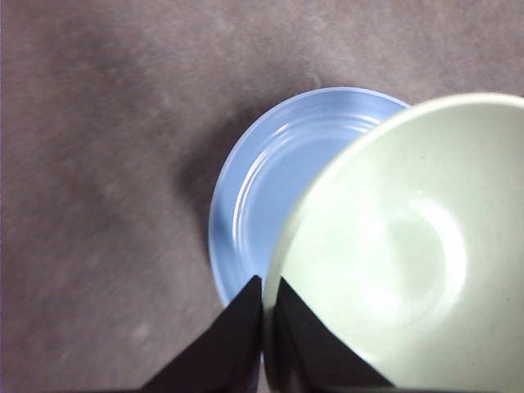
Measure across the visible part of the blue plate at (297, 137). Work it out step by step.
True span ≈ 15.3 cm
Edges: (210, 259), (352, 87)
Span in pixels = √((352 - 210)² + (259 - 87)²) = 223 px
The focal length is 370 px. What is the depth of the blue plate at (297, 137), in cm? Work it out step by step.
Depth = focal length × true span / span in pixels = 370 × 15.3 / 223 = 25.4 cm
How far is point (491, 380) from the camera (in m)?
0.145
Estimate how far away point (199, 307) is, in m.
0.243
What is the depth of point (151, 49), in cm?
26.2
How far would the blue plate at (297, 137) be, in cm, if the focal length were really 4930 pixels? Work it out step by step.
Depth = focal length × true span / span in pixels = 4930 × 15.3 / 223 = 338.2 cm
